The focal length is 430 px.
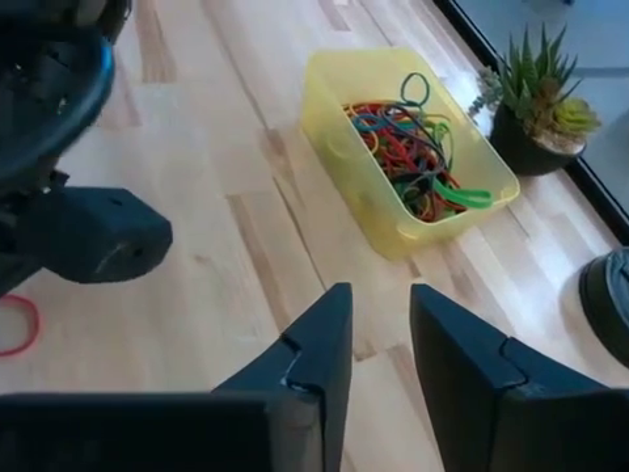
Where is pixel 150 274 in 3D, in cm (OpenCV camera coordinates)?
(-10.8, 2.6, 29.2)

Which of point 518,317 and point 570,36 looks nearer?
point 518,317

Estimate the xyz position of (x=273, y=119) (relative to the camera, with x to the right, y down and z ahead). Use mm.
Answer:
(-37, -107, 400)

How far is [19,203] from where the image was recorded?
203mm

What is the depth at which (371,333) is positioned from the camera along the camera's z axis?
1.026ft

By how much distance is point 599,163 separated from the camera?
6.927 ft

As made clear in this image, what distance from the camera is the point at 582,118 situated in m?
0.414

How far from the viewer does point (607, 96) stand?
2.544m

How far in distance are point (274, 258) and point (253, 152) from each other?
0.103 meters

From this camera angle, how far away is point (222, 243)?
319 millimetres

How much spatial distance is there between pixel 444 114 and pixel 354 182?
12.5 centimetres

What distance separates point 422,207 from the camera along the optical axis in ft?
1.172

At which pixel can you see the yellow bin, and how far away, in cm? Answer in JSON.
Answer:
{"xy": [353, 171], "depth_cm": 34.1}

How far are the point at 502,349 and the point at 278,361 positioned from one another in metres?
0.037

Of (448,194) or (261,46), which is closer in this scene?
(448,194)

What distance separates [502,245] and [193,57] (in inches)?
13.62

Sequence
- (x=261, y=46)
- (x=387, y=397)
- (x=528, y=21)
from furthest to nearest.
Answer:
(x=528, y=21)
(x=261, y=46)
(x=387, y=397)

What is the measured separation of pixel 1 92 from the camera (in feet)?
0.607
